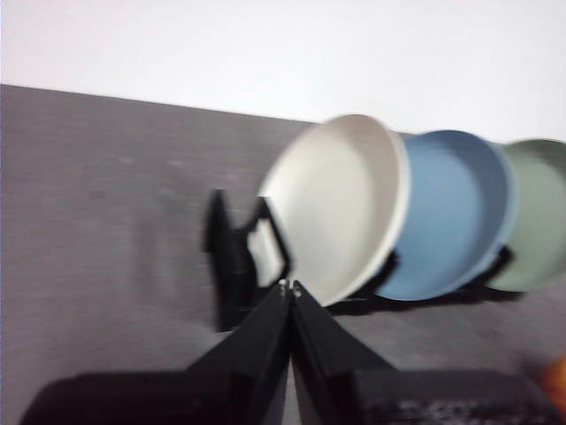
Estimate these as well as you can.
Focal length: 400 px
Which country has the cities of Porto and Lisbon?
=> Porto and Lisbon are both in Portugal.
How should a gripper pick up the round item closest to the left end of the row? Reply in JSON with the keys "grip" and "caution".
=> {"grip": "pinch the exposed rim gently from both faces", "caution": "lift it clear of the rack slowly so it does not knock its neighbour"}
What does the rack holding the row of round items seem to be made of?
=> It seems to be made of black plastic or coated metal, though the blur makes it hard to be sure.
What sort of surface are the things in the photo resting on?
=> They are on a dark grey, mostly empty flat surface.
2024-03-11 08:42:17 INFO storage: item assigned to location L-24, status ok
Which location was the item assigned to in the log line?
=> L-24
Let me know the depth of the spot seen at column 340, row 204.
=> 412 mm
